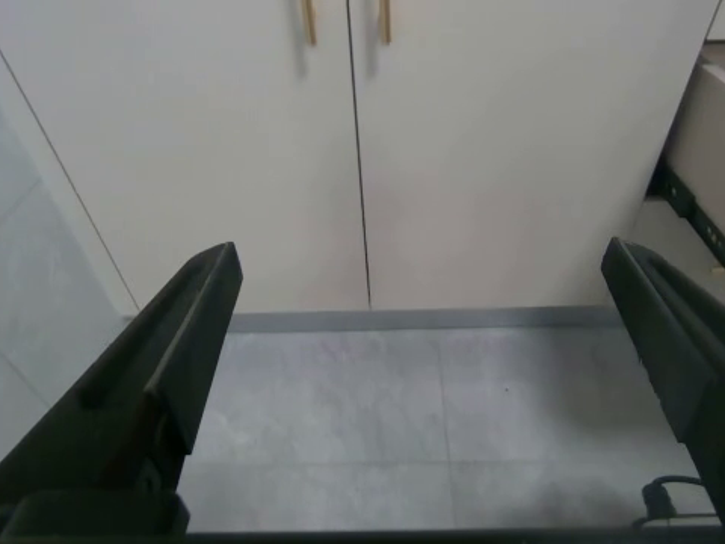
Q1. Farther one, point x=33, y=68 or point x=546, y=351?
A1. point x=546, y=351

Q2. Find out if point x=461, y=309 is farther than 46 cm from the camera
A2. yep

Q3. How far is point x=115, y=248 from me, looking through this camera, in centimeters?
A3. 80.4 cm

